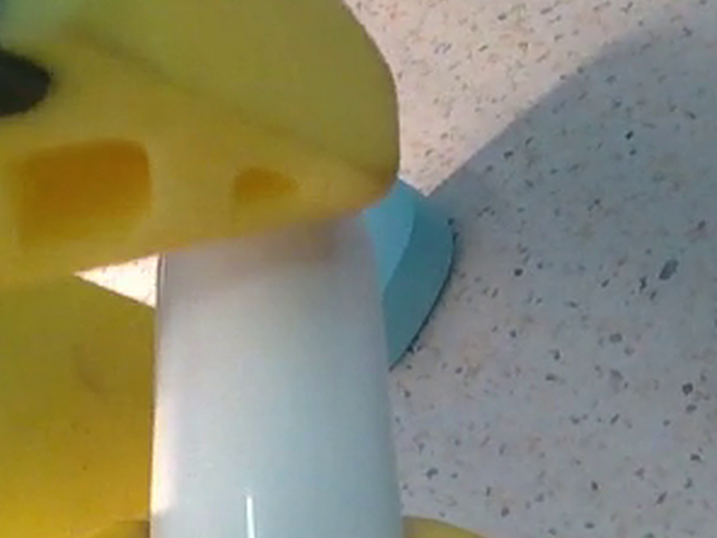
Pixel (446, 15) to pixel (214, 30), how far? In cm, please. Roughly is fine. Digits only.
27

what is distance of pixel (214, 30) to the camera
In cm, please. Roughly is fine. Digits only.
6

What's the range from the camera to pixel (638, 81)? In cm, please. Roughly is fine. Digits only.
26

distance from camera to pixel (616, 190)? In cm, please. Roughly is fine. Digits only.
25

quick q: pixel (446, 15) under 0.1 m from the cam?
no

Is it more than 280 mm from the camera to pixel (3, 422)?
no

